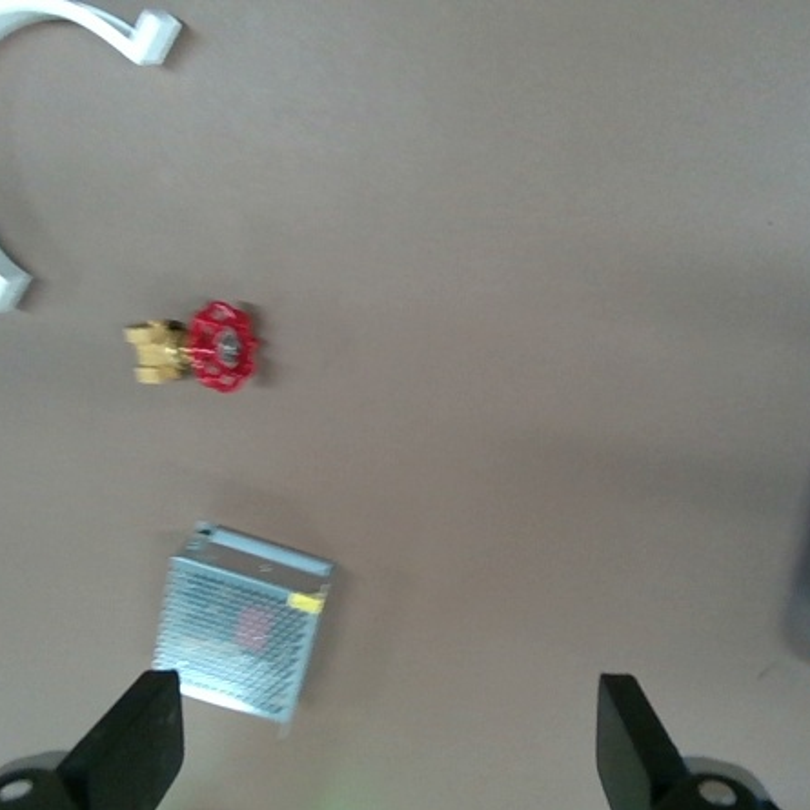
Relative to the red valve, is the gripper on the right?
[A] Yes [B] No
[A] Yes
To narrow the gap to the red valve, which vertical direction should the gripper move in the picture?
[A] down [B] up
[B] up
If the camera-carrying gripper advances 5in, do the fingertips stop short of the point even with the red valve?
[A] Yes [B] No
[A] Yes
